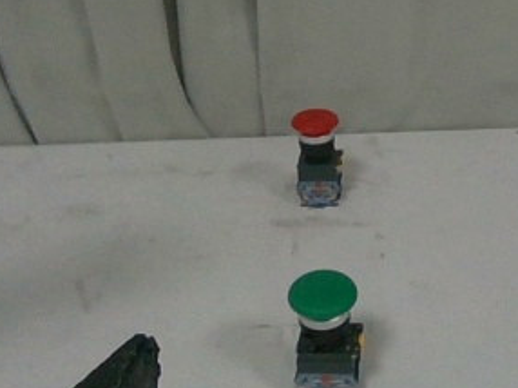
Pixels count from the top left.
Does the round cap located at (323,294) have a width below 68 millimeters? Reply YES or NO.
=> YES
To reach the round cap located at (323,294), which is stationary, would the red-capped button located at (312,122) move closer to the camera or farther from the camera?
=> Closer
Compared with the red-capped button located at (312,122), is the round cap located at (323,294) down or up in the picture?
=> Down
